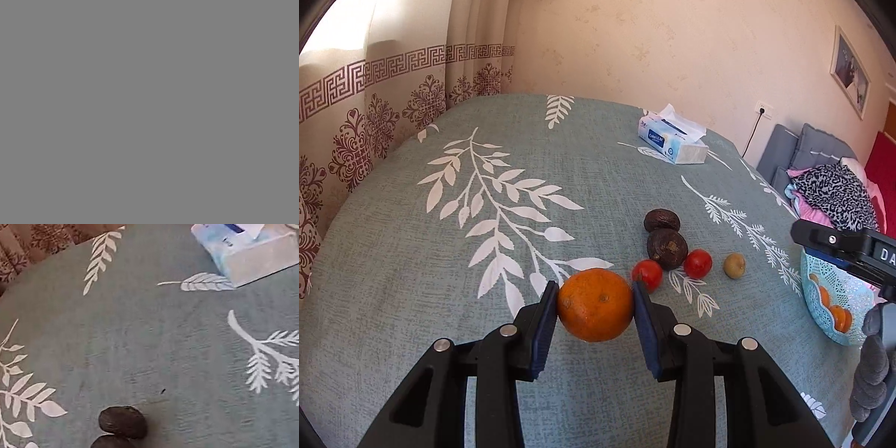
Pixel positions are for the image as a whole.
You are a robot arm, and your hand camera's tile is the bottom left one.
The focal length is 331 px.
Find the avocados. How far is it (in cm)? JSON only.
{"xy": [124, 422], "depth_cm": 24.4}
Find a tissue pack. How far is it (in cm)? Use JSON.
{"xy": [244, 243], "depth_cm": 32.8}
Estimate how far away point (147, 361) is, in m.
0.327
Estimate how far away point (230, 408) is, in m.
0.256
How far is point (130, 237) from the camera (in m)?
0.520
